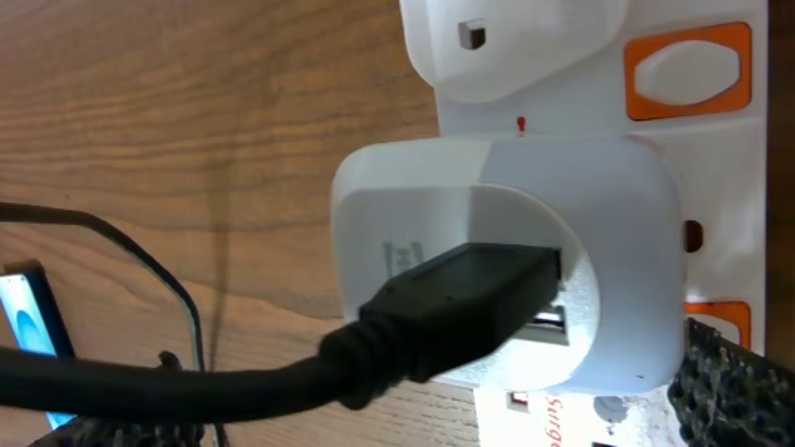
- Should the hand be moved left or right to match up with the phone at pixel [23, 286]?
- Left
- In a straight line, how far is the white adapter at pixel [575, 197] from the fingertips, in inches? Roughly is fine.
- 2in
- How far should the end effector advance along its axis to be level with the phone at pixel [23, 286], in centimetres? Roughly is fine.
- 20cm
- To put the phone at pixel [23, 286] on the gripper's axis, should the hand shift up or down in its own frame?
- Down
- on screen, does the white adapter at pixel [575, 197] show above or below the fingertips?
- Above
